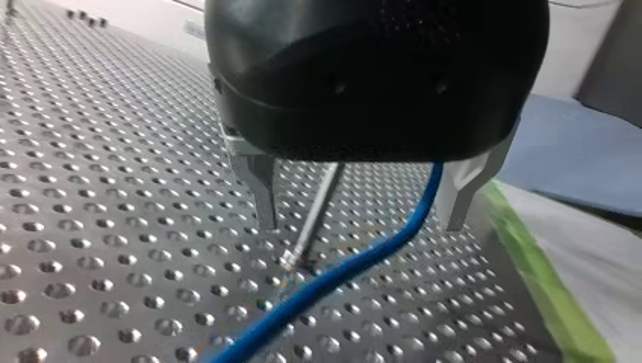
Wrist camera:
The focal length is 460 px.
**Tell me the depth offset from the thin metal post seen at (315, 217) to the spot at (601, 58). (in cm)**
96.5 cm

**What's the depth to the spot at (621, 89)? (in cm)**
112.6 cm

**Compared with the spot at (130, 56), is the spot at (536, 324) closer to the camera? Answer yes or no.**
yes

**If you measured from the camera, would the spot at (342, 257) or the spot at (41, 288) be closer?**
the spot at (41, 288)

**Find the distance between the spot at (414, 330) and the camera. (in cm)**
22.0 cm

